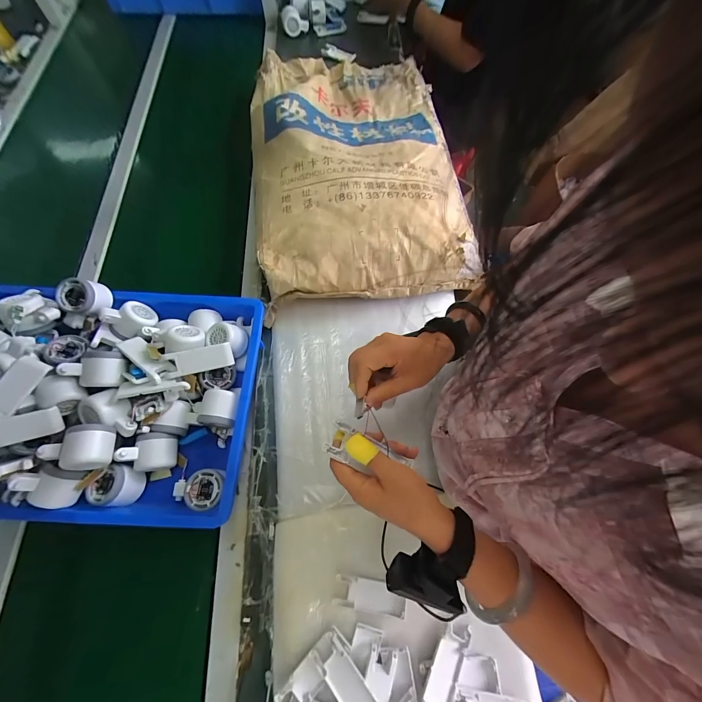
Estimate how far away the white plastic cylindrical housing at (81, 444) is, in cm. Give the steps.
Edges: (36, 450), (114, 450)
Real size: about 11.4 cm
Size in the image = 114 - 36 = 78 px
Focal length: about 310 px
Distance from the camera = focal length * real size / size in the image = 310 * 11.4 / 78 = 45.3 cm
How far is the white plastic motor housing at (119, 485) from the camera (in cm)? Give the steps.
Edges: (85, 488), (145, 488)
Real size: about 9.2 cm
Size in the image = 145 - 85 = 60 px
Distance from the camera = focal length * real size / size in the image = 310 * 9.2 / 60 = 47.5 cm
